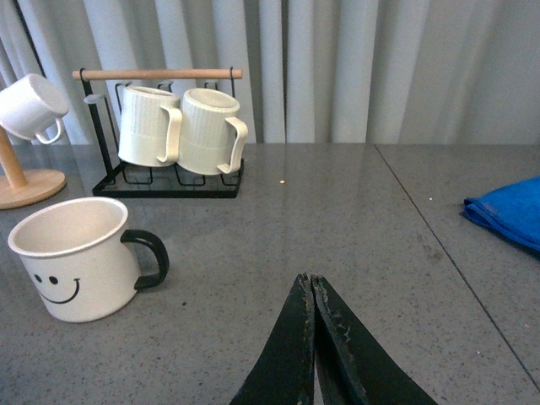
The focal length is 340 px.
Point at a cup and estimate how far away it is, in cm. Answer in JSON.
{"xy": [98, 253], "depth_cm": 28.2}
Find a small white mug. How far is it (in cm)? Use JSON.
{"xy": [150, 122], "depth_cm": 45.0}
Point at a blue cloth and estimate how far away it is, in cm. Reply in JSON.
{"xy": [509, 210], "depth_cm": 43.0}
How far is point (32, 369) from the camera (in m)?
0.272
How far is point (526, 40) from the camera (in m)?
0.646
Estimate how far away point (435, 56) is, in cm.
66.2
